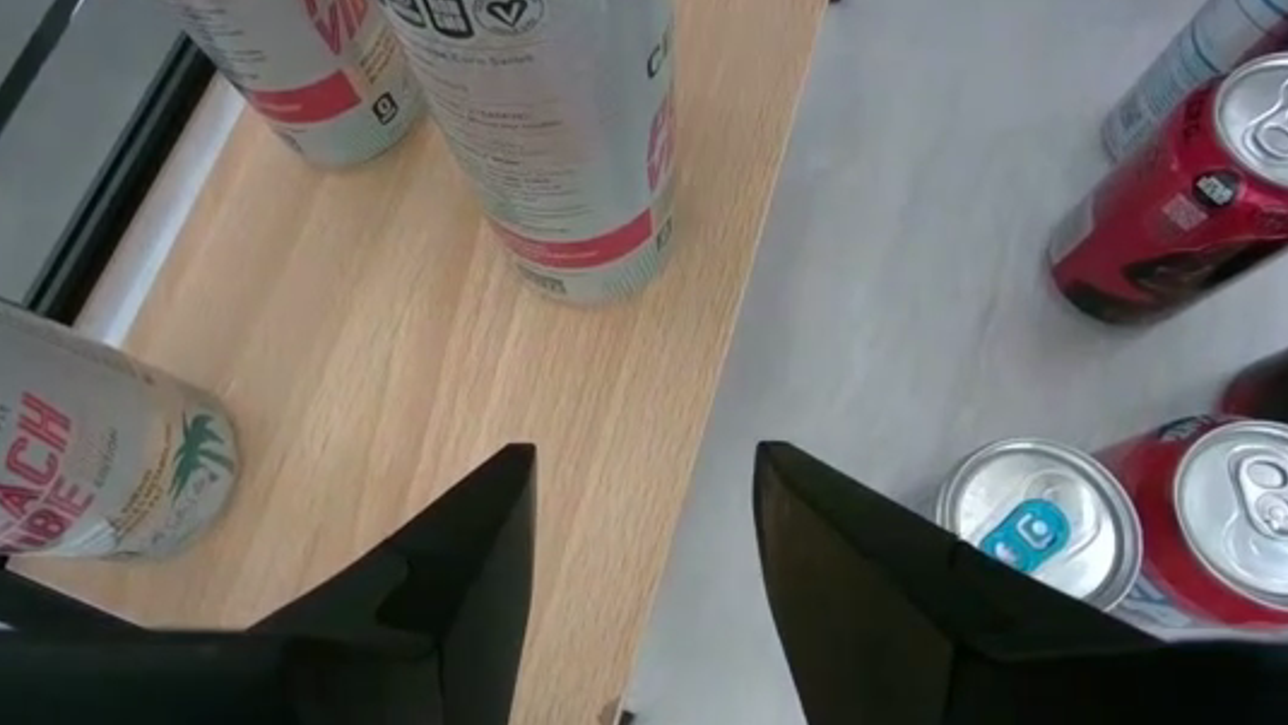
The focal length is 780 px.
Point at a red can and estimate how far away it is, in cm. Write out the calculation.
Location: (1216, 196)
Edges: (1165, 122), (1246, 268)
Size in pixels = √((1246 − 1165)² + (268 − 122)²) = 167 px
Physical size ≈ 6.2 cm
Distance = focal length × physical size / size in pixels = 780 × 6.2 / 167 = 29.0 cm
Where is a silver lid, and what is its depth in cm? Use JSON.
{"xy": [1034, 502], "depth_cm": 22.0}
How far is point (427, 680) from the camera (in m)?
0.054
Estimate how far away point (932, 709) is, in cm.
6.2
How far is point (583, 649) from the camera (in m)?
0.209
